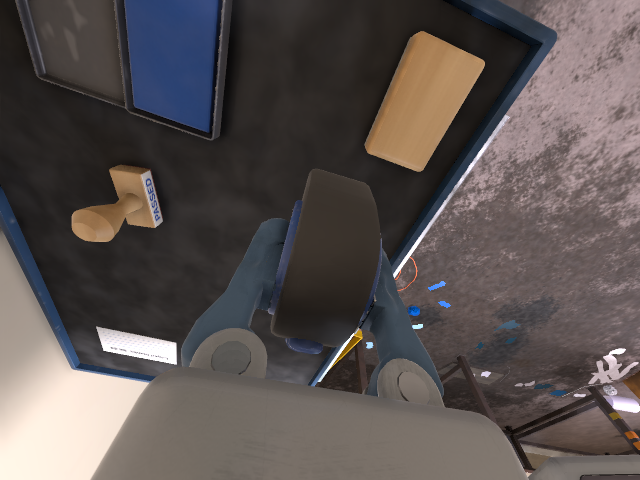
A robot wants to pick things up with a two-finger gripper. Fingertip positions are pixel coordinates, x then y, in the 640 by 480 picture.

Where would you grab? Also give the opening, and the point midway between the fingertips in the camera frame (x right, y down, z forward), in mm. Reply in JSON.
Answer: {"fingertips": [[371, 91], [453, 125]], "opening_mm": 78, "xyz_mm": [79, -110, 200]}

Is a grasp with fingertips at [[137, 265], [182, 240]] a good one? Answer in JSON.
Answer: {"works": false, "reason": "misses"}

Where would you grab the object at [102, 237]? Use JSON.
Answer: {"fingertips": [[66, 193], [154, 232]]}

